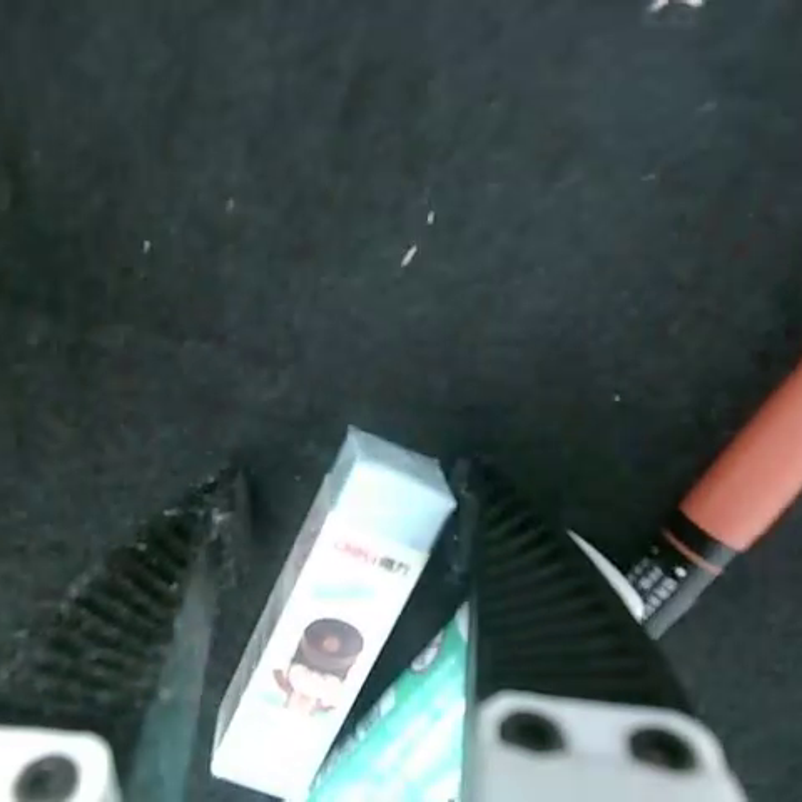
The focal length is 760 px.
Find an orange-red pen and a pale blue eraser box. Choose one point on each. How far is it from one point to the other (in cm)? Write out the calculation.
Orange-red pen: pixel (771, 441), depth: about 12.0 cm
Pale blue eraser box: pixel (323, 619), depth: about 12.5 cm
Gap in the image plane: about 7.6 cm
Depth gap = 12.5 - 12.0 = 0.5 cm
Straight-line distance = sqrt(gap in the image plane^2 + depth gap^2) = sqrt(7.6^2 + 0.5^2) = 7.6 cm
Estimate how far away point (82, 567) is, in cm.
12.9
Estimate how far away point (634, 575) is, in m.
0.13
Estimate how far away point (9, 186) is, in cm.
10.6
